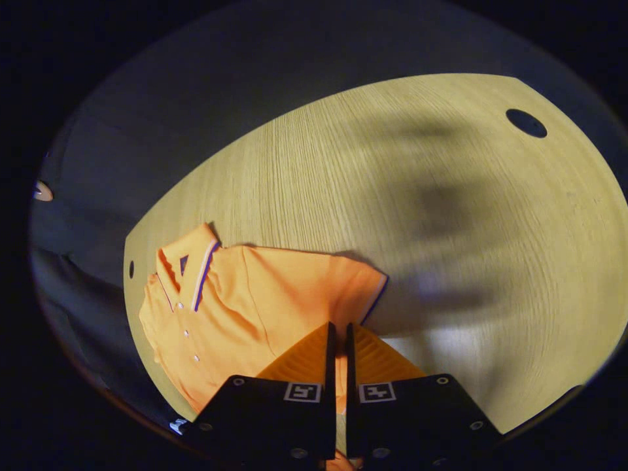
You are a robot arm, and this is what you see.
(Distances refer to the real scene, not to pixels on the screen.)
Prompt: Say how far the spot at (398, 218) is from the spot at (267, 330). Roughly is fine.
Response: 16 cm

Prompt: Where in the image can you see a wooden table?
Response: (473, 215)

